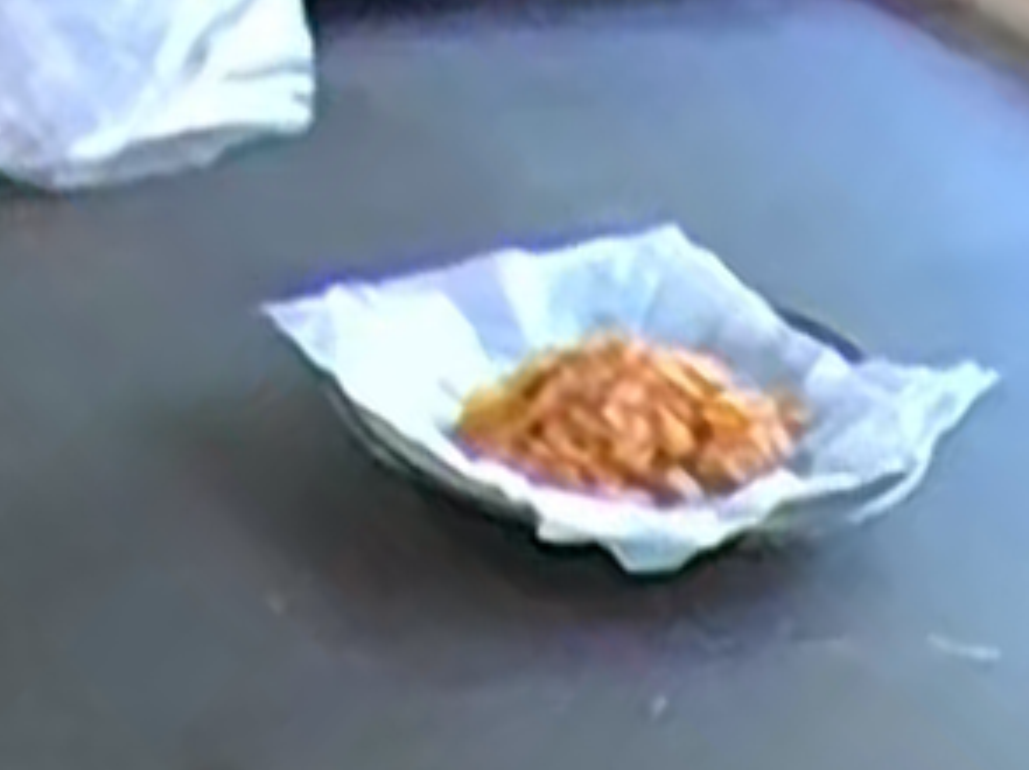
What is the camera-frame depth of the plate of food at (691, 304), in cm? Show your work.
Opposite edges: (268, 308), (995, 382)
True size parallel to the image plane: about 23.5 cm
Size in pixels = sqrt((995 - 268)^2 + (382 - 308)^2) = 731 px
Focal length: about 2590 px
Distance = focal length * true size / size in pixels = 2590 * 23.5 / 731 = 83.3 cm
